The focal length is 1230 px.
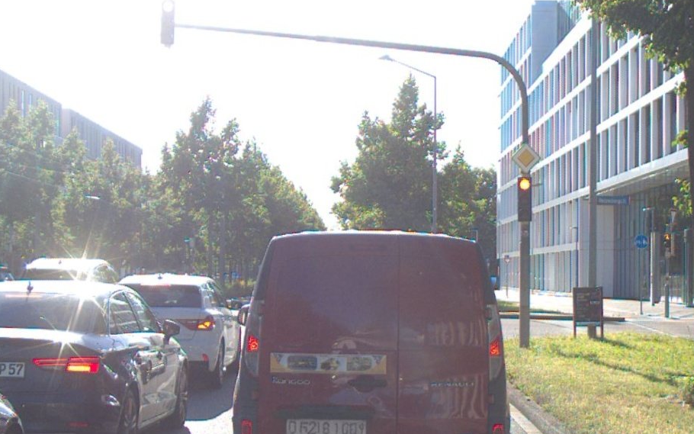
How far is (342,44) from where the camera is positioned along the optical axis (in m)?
23.7

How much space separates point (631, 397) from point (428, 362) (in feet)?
23.0

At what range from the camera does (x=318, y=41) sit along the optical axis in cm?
2369

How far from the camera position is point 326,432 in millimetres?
7407

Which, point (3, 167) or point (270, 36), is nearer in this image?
point (270, 36)

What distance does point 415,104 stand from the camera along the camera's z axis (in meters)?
68.5

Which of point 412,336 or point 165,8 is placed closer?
point 412,336

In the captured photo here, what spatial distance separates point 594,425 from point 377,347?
4.62m

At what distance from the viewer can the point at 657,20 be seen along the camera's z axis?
13602mm

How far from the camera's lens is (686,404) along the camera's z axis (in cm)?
1320

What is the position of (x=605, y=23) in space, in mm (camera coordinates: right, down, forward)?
(2994, -2141, 14278)

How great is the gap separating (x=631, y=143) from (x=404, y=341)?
6244 centimetres

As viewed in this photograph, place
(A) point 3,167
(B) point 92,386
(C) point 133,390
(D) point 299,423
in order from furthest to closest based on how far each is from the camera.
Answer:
(A) point 3,167 → (C) point 133,390 → (B) point 92,386 → (D) point 299,423

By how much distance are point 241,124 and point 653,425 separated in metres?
59.4

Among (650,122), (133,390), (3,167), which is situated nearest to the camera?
(133,390)

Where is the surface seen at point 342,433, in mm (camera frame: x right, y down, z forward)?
(-31, 1260, 7478)

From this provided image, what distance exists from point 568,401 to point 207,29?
12630mm

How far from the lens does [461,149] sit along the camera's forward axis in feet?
229

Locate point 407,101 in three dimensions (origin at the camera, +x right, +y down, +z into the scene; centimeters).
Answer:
(335, -612, 6854)

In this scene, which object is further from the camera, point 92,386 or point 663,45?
point 663,45

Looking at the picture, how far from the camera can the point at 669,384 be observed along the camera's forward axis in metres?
16.0

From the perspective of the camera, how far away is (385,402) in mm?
7396

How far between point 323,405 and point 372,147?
62.0 metres
